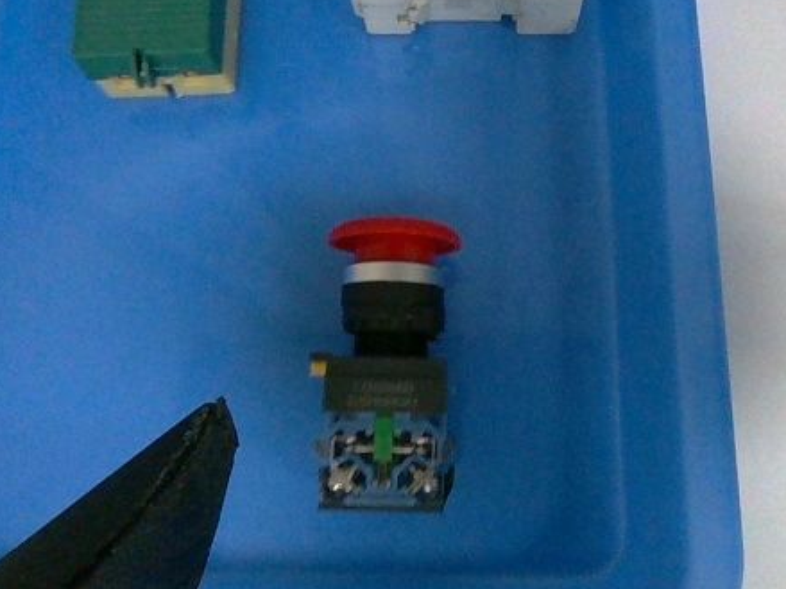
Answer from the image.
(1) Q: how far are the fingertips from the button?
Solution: 9.0 cm.
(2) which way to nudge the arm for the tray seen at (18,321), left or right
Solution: Left.
